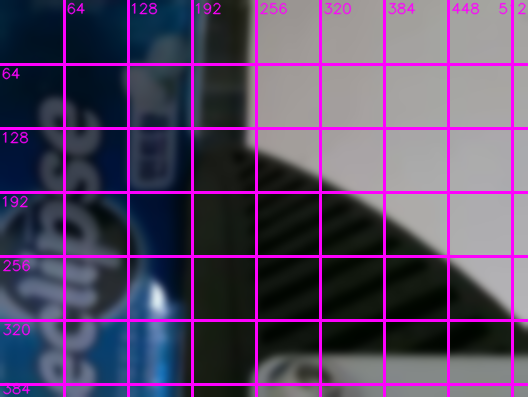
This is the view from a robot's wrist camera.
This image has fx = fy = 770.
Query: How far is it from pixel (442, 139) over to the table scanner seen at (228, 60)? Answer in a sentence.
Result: It's about 6.0 cm.
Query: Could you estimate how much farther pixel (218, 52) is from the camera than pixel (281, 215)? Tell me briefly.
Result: About 5.9 cm further away.
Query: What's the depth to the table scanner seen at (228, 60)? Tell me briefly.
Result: Around 17.0 cm.
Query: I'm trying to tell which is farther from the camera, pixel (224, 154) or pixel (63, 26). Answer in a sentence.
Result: I think pixel (224, 154).
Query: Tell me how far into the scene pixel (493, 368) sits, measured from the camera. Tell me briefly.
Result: Roughly 7.7 cm from the viewpoint.
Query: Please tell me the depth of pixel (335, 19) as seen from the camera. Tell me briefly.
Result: Roughly 17.6 cm from the viewpoint.
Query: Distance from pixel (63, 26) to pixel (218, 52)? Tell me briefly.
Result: Looks like 6.9 cm.
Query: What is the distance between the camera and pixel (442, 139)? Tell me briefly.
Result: 19.8 cm, roughly.
